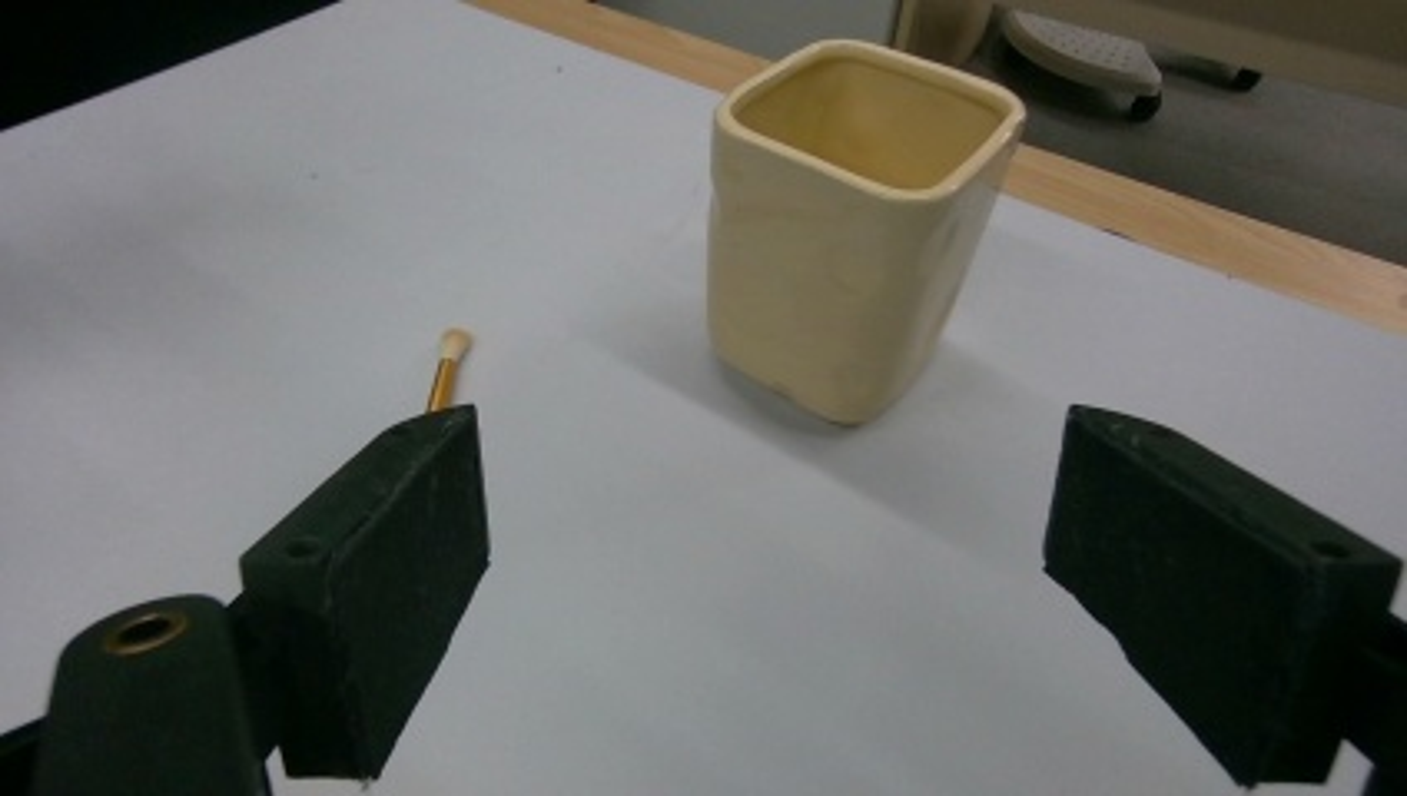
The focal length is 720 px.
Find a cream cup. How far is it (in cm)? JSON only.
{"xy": [854, 233], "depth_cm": 20.8}
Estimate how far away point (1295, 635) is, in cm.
6.5
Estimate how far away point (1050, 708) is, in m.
0.212
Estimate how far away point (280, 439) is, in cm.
27.2
